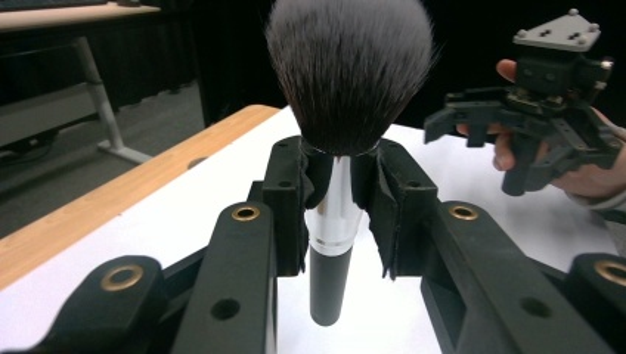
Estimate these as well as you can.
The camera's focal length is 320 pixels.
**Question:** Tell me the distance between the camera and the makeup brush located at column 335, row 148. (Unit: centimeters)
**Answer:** 9.0 centimeters

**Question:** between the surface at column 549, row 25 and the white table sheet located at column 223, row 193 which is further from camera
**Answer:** the white table sheet located at column 223, row 193

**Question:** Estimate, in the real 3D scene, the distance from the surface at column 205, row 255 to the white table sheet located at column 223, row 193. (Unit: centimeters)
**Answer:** 35.5 centimeters

